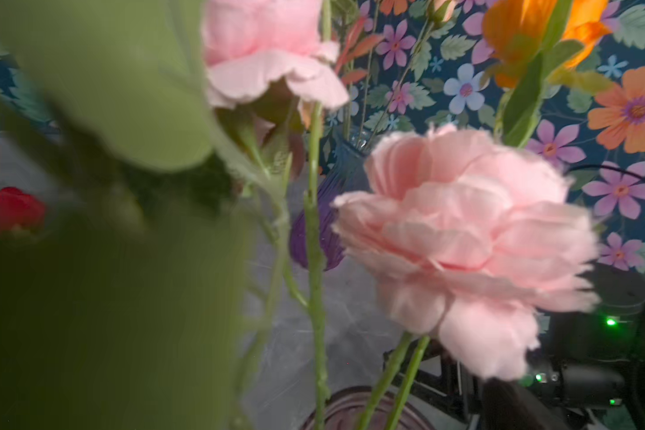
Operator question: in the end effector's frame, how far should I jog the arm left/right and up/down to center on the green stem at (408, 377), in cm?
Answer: right 2.9 cm and down 5.1 cm
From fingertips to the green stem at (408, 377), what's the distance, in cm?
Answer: 7.1 cm
